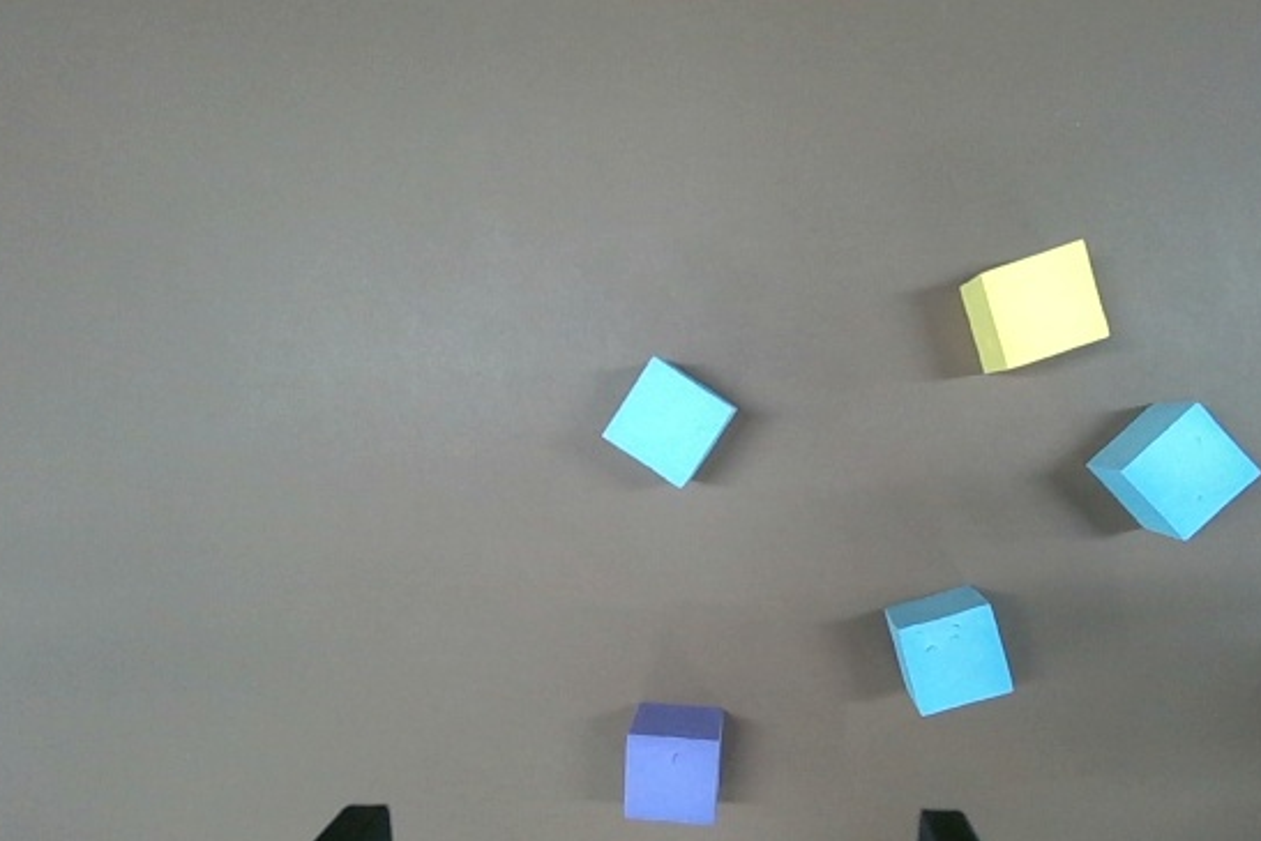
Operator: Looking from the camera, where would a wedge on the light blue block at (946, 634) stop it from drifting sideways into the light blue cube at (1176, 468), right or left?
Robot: Right
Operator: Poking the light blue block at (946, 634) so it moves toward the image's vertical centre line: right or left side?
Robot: Right
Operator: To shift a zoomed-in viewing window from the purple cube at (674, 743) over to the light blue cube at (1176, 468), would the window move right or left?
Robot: Right
